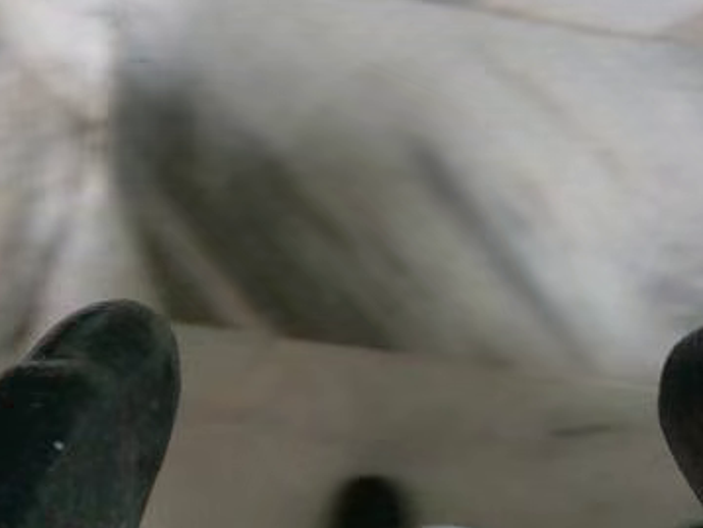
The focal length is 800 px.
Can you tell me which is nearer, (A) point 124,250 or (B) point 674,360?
(B) point 674,360

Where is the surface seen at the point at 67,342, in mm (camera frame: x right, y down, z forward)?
(-30, 8, 84)

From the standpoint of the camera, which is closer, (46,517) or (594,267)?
(46,517)

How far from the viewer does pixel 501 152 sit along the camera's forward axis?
674 mm

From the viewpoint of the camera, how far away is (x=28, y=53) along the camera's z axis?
2.165ft

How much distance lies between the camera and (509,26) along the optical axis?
0.688 meters

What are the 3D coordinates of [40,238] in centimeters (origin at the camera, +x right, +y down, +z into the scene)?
(-24.6, -2.1, 63.8)

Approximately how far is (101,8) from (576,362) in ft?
1.622

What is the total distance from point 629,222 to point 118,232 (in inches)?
16.80

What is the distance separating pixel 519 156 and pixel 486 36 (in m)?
0.108

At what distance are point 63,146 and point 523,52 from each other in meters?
0.393

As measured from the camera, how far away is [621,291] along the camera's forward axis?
2.191ft

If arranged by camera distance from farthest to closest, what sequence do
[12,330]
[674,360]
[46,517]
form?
[12,330] > [674,360] > [46,517]

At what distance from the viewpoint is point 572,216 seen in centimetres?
67.3

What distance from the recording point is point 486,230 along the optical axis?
66.9 cm

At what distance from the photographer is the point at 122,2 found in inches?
26.45

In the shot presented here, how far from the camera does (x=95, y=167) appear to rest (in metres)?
0.651

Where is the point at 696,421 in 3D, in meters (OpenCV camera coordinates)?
(0.040, 0.018, 0.091)

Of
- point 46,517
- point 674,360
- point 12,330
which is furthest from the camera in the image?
point 12,330

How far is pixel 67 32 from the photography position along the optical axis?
66.5cm

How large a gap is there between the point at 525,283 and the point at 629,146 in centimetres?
15.4
